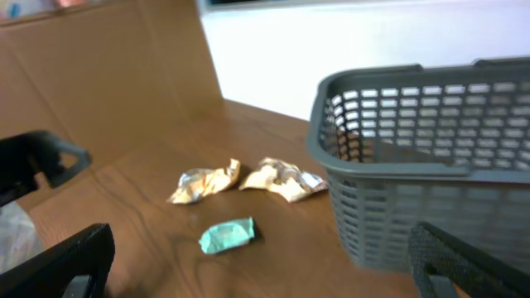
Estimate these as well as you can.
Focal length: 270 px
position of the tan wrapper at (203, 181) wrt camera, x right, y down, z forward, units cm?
(-15.5, 8.9, 70.5)
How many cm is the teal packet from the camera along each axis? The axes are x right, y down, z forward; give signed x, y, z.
(-6.6, 18.1, 56.0)
